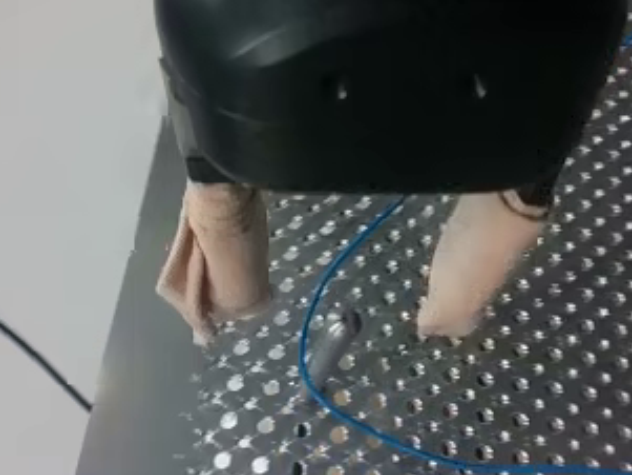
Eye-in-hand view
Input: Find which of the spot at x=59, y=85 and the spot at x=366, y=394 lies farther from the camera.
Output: The spot at x=59, y=85.
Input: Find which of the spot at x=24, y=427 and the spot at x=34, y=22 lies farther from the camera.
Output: The spot at x=34, y=22.
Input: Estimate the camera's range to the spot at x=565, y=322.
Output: 379 mm.
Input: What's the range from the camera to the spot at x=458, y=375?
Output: 361 mm.
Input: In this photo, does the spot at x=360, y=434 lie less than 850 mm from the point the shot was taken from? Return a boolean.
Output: True
